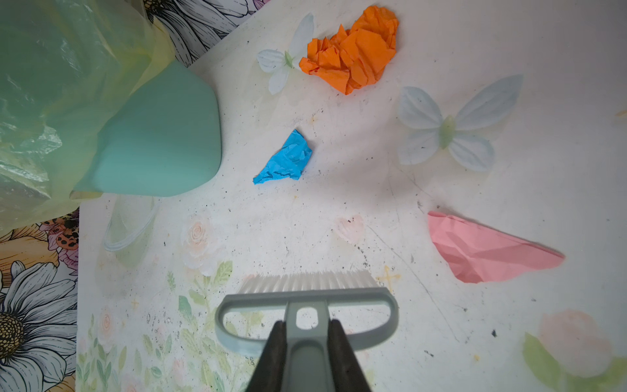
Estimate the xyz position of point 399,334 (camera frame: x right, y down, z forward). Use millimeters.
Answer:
(97, 125, 231)

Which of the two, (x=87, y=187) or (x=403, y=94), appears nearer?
(x=403, y=94)

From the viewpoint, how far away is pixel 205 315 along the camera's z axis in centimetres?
37.0

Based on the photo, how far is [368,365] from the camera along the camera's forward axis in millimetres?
243

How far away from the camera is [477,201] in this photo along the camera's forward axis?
0.685 feet

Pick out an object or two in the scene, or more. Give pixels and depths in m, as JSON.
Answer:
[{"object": "grey-blue hand brush", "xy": [305, 298], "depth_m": 0.113}]

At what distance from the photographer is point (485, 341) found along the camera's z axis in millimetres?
198

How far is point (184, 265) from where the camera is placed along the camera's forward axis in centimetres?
40.6

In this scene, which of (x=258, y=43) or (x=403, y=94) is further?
(x=258, y=43)

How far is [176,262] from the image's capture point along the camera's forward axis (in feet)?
1.37

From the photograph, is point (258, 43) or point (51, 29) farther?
point (258, 43)

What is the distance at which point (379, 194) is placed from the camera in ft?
0.82

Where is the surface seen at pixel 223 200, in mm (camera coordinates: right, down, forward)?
(-143, -10, 371)

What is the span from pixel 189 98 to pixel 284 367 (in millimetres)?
367

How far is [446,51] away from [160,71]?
0.34 meters

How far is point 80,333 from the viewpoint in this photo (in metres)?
0.59

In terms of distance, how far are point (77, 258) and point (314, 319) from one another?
811mm

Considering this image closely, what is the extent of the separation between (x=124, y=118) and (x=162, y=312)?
1.135 ft
